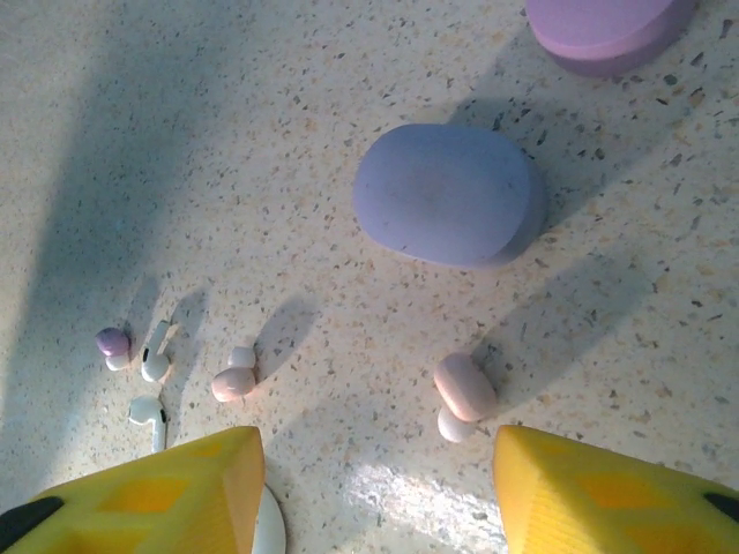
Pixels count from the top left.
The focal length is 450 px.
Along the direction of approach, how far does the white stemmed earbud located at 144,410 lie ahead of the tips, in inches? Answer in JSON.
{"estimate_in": 4.7}
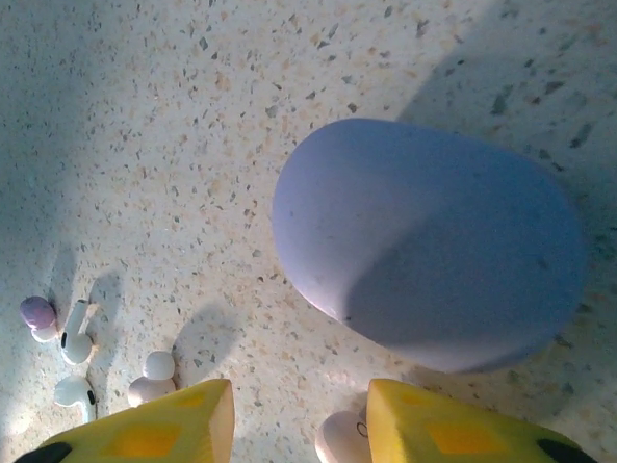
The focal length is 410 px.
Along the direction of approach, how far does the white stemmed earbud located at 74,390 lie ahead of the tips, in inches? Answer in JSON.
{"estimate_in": 3.4}
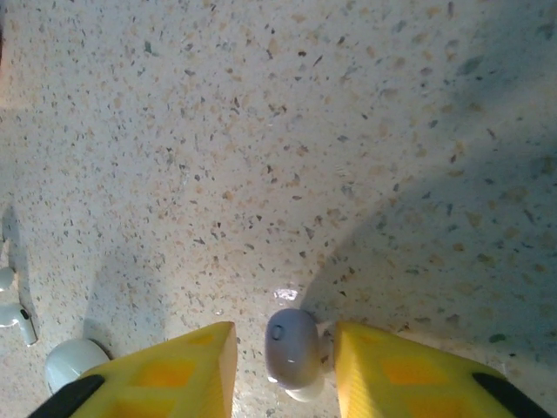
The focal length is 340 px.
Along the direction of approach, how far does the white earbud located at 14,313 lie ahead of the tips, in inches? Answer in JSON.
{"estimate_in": 3.9}
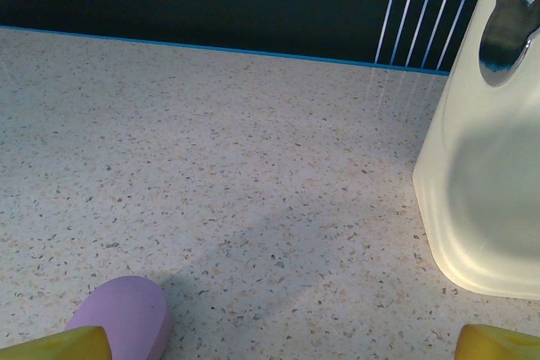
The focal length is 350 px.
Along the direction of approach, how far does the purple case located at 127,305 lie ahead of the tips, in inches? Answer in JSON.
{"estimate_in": 2.1}
